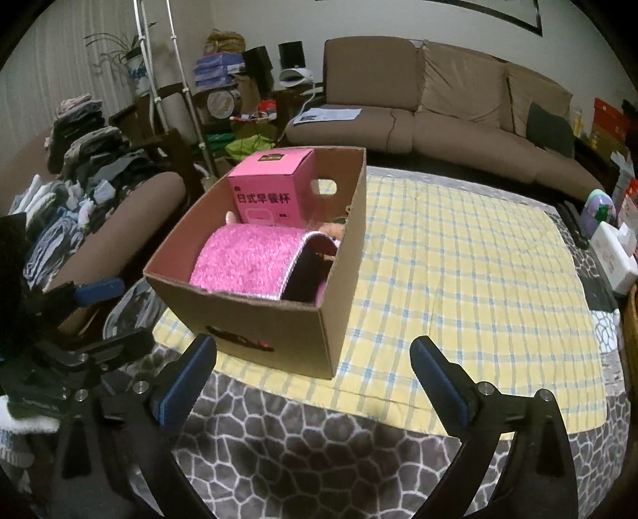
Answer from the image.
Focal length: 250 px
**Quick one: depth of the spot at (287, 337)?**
18.7 cm

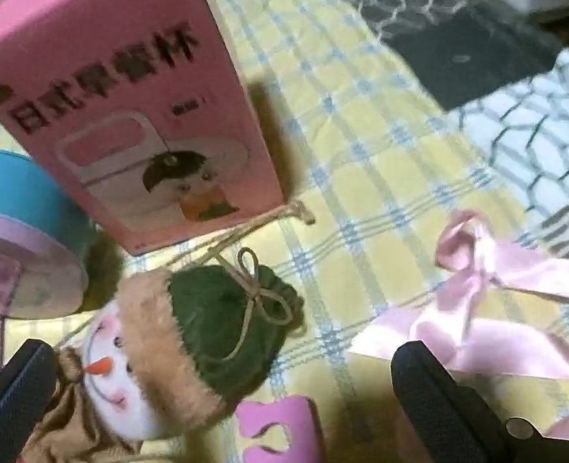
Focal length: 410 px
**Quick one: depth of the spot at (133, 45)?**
12.4 cm

